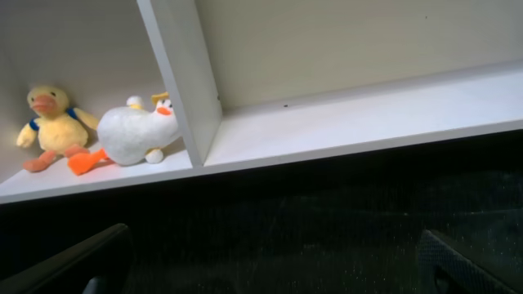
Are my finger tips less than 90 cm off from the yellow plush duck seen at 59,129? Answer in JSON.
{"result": true}

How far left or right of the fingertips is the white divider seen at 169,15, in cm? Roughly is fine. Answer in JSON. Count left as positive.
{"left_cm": 10}

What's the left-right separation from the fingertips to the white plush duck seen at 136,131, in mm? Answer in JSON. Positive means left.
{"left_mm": 156}

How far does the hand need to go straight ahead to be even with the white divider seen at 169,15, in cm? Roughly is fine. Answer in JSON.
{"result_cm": 24}

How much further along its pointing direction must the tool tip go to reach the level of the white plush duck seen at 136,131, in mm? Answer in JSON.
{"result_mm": 227}

